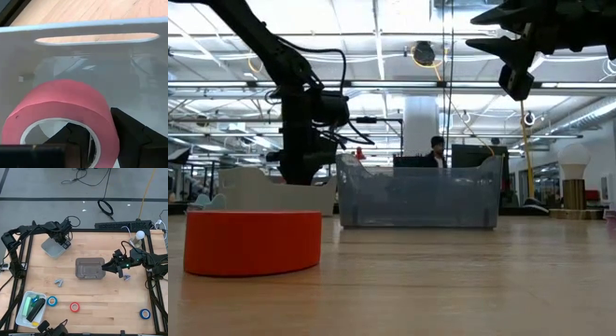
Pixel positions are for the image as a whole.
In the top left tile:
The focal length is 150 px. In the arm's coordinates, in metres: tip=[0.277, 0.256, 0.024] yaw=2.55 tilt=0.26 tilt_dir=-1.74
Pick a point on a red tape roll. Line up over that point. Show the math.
Red tape roll: pixel (60, 105)
Going straight down, the gripper lands at: (98, 111)
Error right in the image ≈ -0.018 m
Error up in the image ≈ 0.014 m
Image right, in the arm's axes = (cos(yaw), sin(yaw)) = (cos(2.55), sin(2.55)) = (-0.830, 0.558)
Image up, in the arm's axes = (-sin(yaw), cos(yaw)) = (-0.558, -0.830)
Move = error right × image right + error up × image up = -0.018 × (-0.830, 0.558) + 0.014 × (-0.558, -0.830) = (0.007, -0.022) m
Goal = tip + move = (0.277, 0.256) + (0.007, -0.022) = (0.284, 0.234) m
Length of the move = √(0.007² + (-0.022)²) = 0.023 m
Lined up already (within 0.02 m)? 0.023 ≥ 0.02, so no
